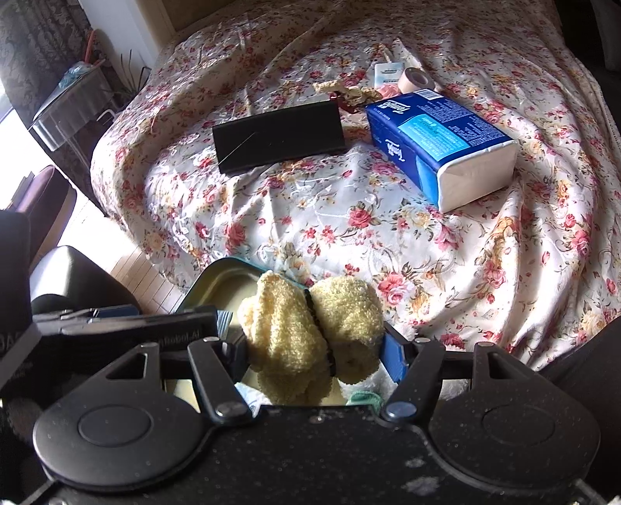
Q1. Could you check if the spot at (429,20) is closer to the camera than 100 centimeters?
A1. yes

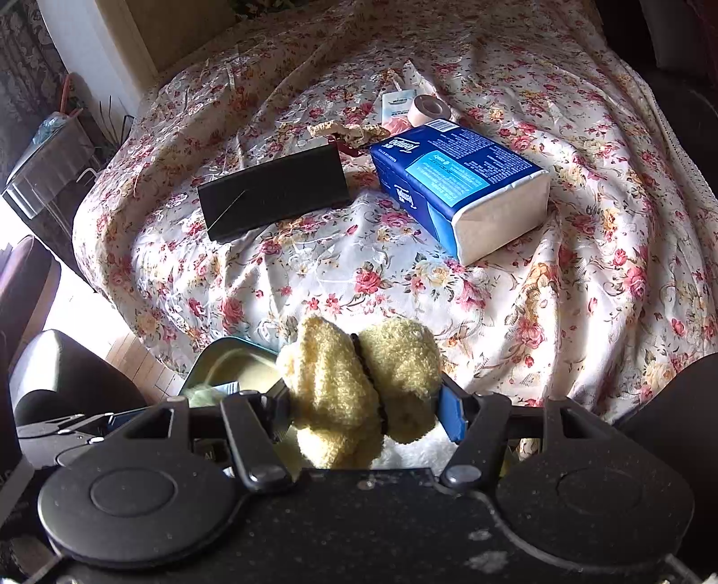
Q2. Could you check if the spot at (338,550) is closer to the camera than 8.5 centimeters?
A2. yes

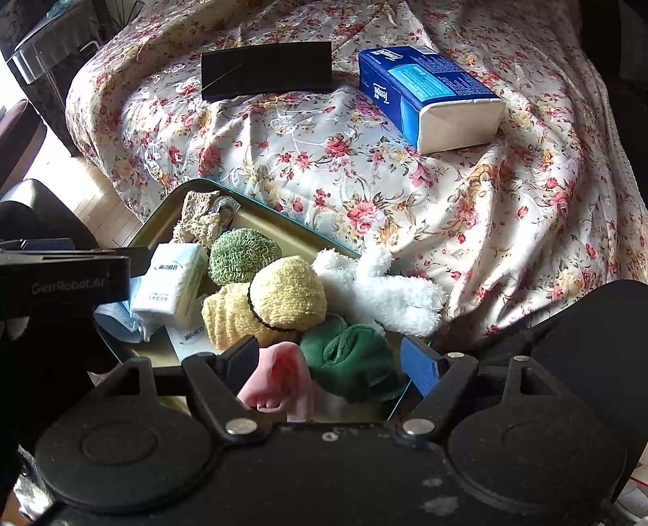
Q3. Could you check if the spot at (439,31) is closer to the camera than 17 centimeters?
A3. no

